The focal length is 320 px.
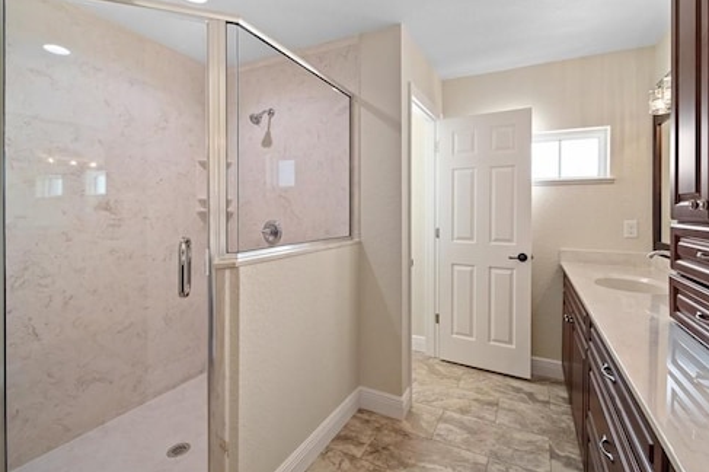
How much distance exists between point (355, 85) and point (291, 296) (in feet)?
4.76

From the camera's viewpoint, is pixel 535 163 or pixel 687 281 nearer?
pixel 687 281

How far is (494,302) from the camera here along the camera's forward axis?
2510 millimetres

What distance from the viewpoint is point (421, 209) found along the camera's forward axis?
301cm

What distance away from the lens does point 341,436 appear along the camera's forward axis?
6.42 feet

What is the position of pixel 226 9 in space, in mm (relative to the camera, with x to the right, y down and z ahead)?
(-757, -1363, 1867)

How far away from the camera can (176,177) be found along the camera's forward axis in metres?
2.13

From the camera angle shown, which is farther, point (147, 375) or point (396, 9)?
point (147, 375)

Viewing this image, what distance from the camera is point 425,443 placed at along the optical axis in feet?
6.07

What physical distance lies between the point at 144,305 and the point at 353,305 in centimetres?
136

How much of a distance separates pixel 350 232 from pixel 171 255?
123 cm

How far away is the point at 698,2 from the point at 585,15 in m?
1.15

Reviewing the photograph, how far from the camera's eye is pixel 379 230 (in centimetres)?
210

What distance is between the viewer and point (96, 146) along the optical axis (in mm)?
1935

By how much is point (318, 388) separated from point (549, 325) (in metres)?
1.89

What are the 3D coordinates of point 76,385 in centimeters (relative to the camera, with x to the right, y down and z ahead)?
(-154, 82, 196)

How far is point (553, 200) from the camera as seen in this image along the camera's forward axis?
7.98 ft

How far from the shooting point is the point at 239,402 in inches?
54.1

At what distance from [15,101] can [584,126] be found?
11.3 feet

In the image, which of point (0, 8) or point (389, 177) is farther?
point (389, 177)

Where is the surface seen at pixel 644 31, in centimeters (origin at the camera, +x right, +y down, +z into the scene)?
(192, -135, 187)

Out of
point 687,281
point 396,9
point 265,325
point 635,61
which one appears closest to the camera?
point 687,281

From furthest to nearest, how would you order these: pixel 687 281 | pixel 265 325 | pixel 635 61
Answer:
pixel 635 61
pixel 265 325
pixel 687 281
